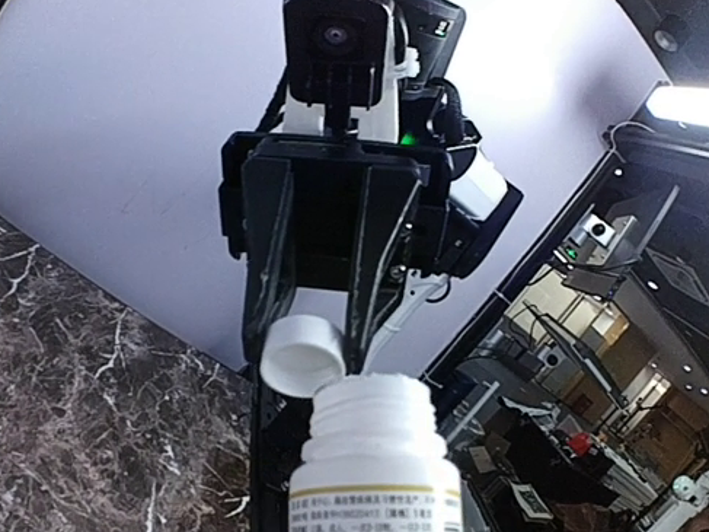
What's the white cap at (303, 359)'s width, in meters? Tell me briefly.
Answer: Edge to edge, the white cap at (303, 359) spans 0.025 m.
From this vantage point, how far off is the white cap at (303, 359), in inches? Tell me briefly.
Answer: The camera sees the white cap at (303, 359) at a depth of 6.0 in.
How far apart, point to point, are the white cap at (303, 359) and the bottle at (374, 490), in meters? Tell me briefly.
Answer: The Euclidean distance from the white cap at (303, 359) to the bottle at (374, 490) measures 0.079 m.
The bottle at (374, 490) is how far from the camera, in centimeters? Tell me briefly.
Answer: The bottle at (374, 490) sits 7.8 cm from the camera.
